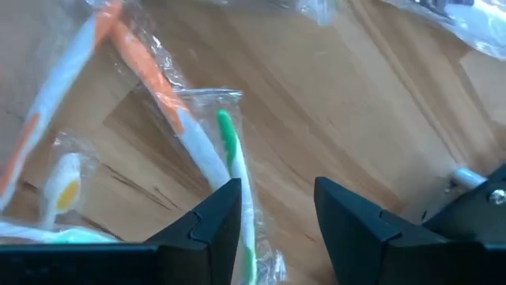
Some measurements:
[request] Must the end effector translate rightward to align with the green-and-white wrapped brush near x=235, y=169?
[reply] no
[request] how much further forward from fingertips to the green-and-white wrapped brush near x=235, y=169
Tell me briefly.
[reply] 3.5 centimetres ahead.
